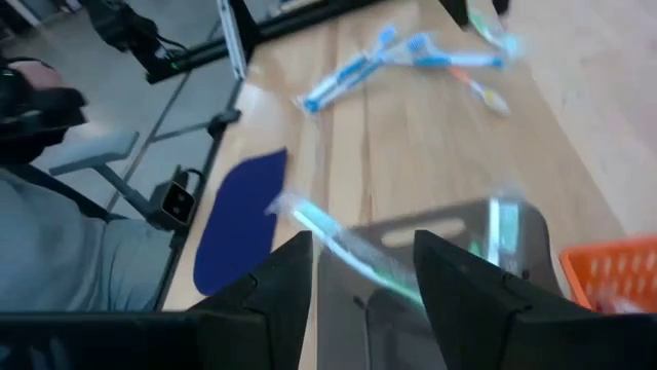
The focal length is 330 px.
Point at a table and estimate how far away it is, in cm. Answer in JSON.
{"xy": [431, 144], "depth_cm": 35.4}
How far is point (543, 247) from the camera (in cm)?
18.8
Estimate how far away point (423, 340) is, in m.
0.243
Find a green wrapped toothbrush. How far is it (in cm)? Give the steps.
Position in the image: (349, 250)
Endpoints: (343, 261), (359, 236)
Size in pixels = sqrt((359 - 343)**2 + (261 - 236)**2) = 30 px
Real size ~ 2.0 cm
Distance from the camera = focal length * real size / size in pixels = 330 * 2.0 / 30 = 22.0 cm
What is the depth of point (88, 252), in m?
0.748
